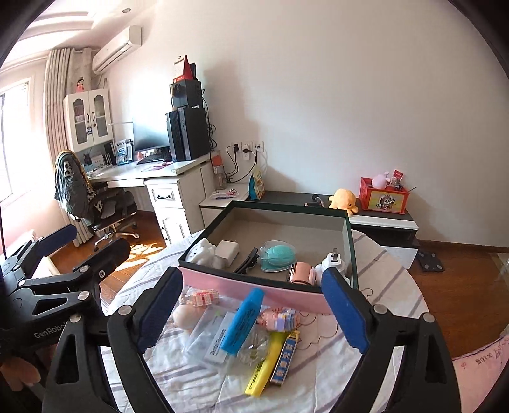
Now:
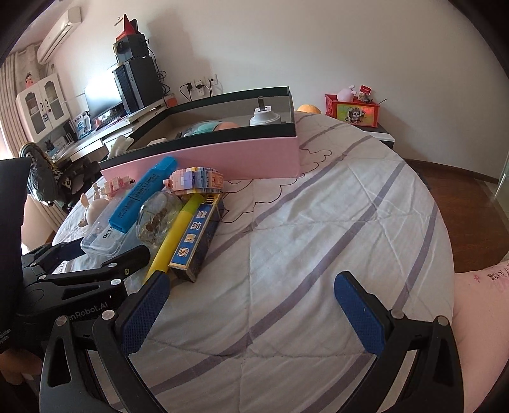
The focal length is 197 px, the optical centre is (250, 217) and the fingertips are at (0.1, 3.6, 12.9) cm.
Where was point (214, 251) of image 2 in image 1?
[294, 368]
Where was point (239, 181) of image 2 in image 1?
[307, 314]
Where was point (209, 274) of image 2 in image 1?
[290, 383]
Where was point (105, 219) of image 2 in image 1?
[206, 336]
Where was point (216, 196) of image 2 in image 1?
[297, 332]
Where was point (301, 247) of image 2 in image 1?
[345, 371]
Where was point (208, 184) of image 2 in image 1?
[293, 327]
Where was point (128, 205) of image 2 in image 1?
[236, 337]
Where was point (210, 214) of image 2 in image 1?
[294, 347]
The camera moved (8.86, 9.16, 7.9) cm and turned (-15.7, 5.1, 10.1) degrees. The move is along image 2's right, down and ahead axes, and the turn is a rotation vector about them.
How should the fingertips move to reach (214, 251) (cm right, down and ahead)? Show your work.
Same point in image 1: (294, 368)
Lens distortion: too large to triangulate
Depth by eye: about 14.8 cm
Right of the camera = (x - centre x) * depth / focal length = (214 - 250) * 14.8 / 197 = -2.7 cm
Down from the camera = (y - centre y) * depth / focal length = (251 - 217) * 14.8 / 197 = 2.6 cm
Offset = (right, down, depth) - fingertips = (-2.7, 2.6, 14.8) - (0.1, 3.6, 12.9) = (-2.8, -1.0, 1.9) cm
Is that point where the fingertips would close? no
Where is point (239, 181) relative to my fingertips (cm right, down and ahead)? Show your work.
Same point in image 1: (307, 314)
Lens distortion: too large to triangulate
Depth by eye: about 20.6 cm
Right of the camera = (x - centre x) * depth / focal length = (239 - 250) * 20.6 / 197 = -1.2 cm
Down from the camera = (y - centre y) * depth / focal length = (181 - 217) * 20.6 / 197 = -3.8 cm
Offset = (right, down, depth) - fingertips = (-1.2, -3.8, 20.6) - (0.1, 3.6, 12.9) = (-1.3, -7.4, 7.7) cm
Is that point where the fingertips would close? no
